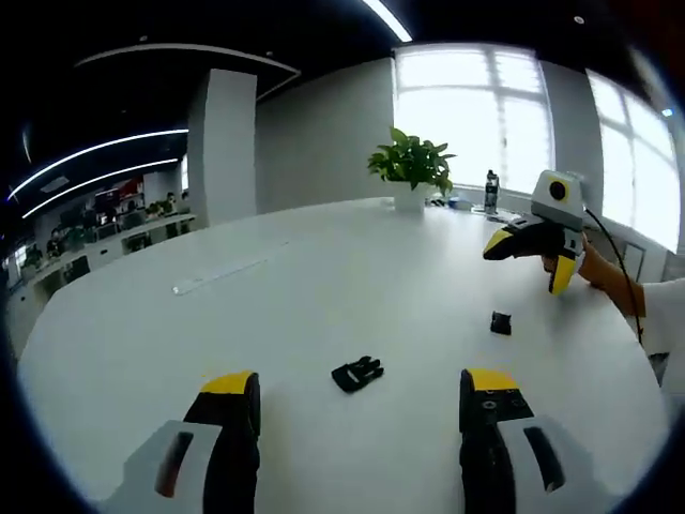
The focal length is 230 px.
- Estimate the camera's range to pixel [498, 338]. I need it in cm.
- 15.9 cm
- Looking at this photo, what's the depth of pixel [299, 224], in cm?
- 63.3 cm
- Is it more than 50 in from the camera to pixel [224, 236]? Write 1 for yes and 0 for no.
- 0
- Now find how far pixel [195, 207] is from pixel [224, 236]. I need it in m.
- 2.382 m
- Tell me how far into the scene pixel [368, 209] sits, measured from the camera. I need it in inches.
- 37.6 in
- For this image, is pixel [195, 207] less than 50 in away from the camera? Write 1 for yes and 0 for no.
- 0
